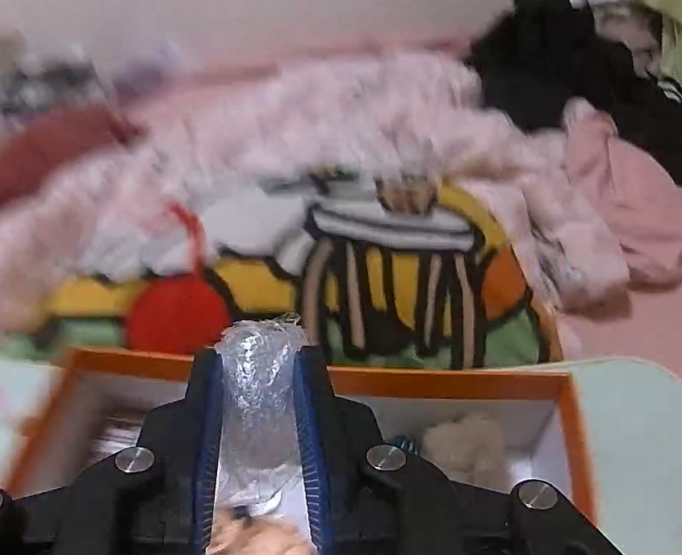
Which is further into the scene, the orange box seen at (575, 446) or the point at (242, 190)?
the point at (242, 190)
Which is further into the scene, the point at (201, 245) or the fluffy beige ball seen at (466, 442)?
the point at (201, 245)
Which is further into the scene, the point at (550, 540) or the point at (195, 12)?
the point at (195, 12)
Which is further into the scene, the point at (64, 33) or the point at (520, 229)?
the point at (64, 33)
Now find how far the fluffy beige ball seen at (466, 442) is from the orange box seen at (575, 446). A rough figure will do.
about 5 cm
